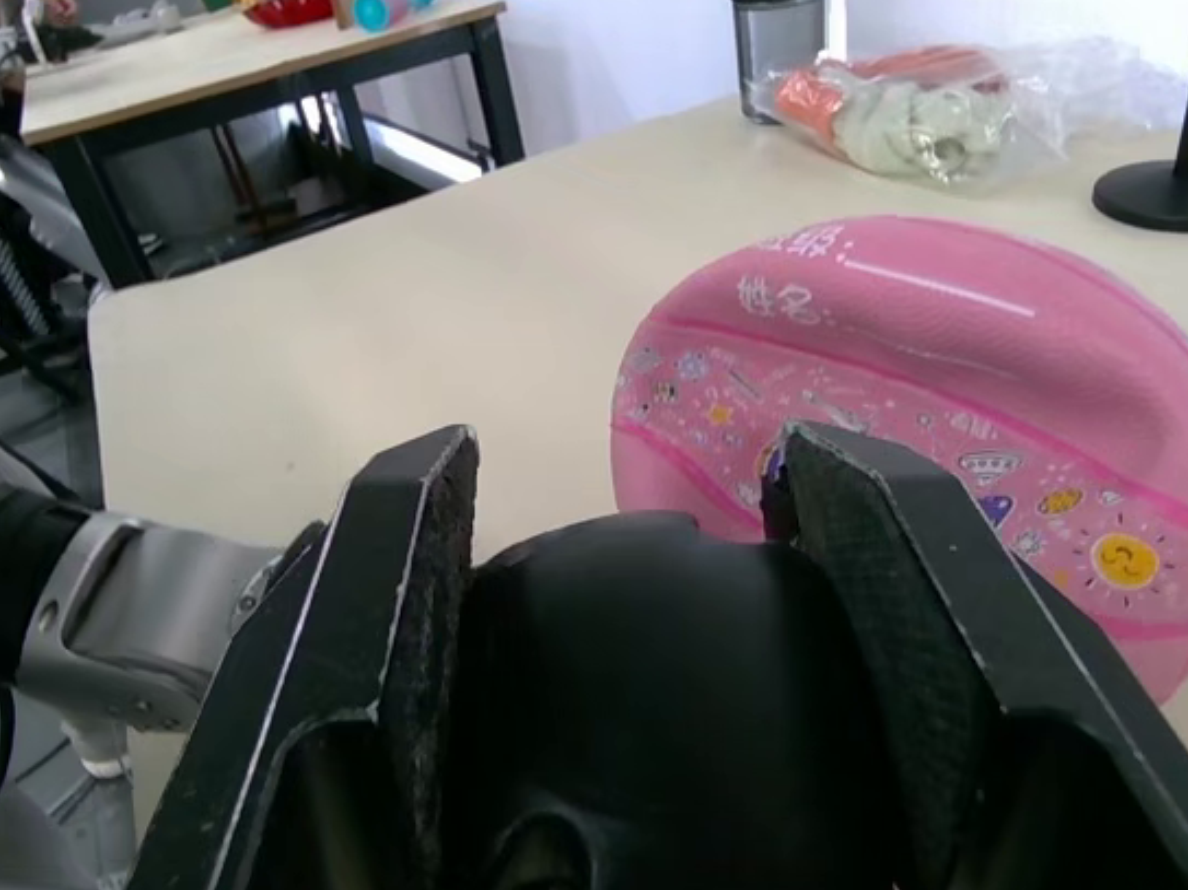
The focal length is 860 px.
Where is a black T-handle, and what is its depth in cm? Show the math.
Position in the image: (624, 700)
Edges: (456, 720), (878, 720)
Size in pixels = 878 - 456 = 422 px
Real size ≈ 3.4 cm
Depth = focal length * real size / size in pixels = 860 * 3.4 / 422 = 6.9 cm
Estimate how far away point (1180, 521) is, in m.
0.185
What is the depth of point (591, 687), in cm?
6.8
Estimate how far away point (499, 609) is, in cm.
7.9
